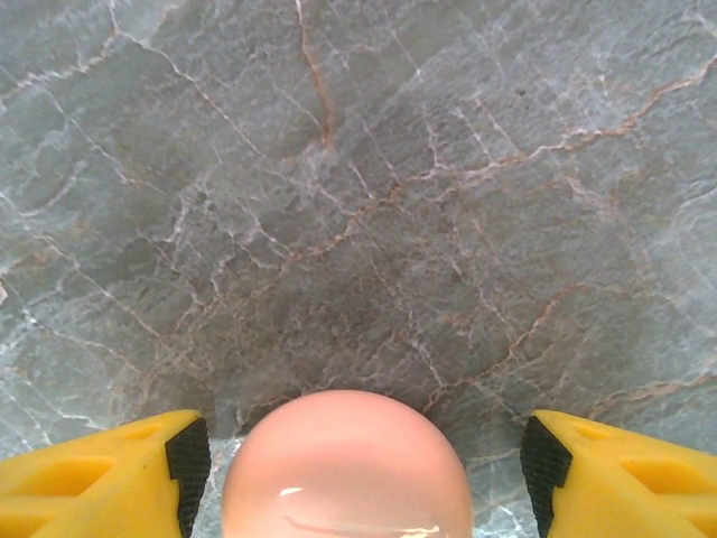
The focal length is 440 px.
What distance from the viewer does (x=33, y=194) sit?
8.8 cm

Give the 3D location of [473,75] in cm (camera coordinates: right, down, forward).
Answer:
(2.0, -3.4, 7.8)

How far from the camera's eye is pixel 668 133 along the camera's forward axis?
0.257 feet

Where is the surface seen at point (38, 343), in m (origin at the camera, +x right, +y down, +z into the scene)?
(-0.071, 0.017, 0.095)

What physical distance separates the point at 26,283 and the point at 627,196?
0.403 feet

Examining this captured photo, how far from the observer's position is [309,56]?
0.079 meters

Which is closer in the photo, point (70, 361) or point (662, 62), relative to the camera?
point (662, 62)

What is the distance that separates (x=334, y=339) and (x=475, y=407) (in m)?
0.033

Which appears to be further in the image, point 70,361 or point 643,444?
point 70,361

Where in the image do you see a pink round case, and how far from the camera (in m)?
[347,475], 0.074 m

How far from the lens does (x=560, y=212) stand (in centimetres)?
8.3

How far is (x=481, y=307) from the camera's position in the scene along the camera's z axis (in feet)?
0.288

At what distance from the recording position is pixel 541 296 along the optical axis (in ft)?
0.283

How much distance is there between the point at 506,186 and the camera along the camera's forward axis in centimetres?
8.2

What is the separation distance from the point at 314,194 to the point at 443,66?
0.033 meters

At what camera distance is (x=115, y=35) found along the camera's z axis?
8.0cm
